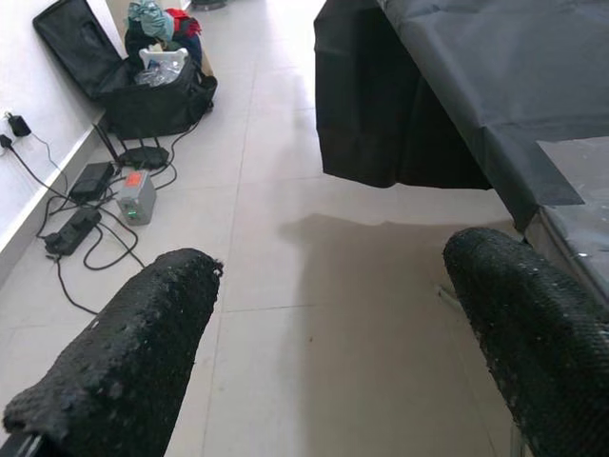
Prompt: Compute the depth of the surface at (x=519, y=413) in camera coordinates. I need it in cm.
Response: 7.5cm

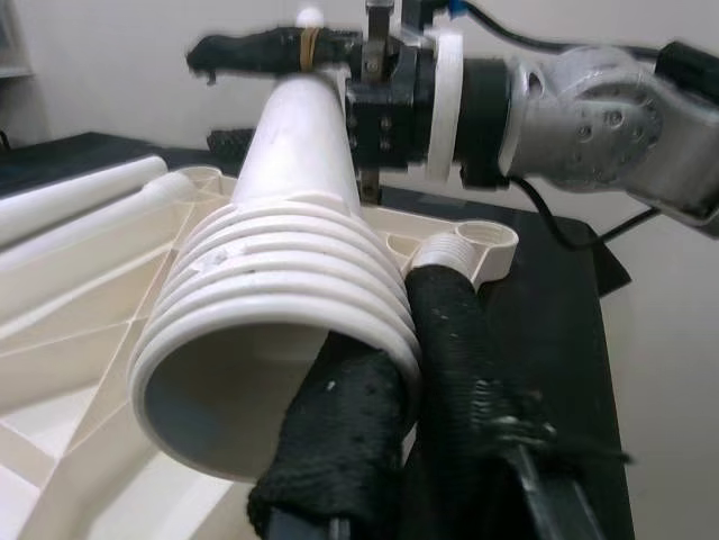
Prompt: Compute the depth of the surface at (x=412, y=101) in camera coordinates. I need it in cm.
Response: 20.2cm

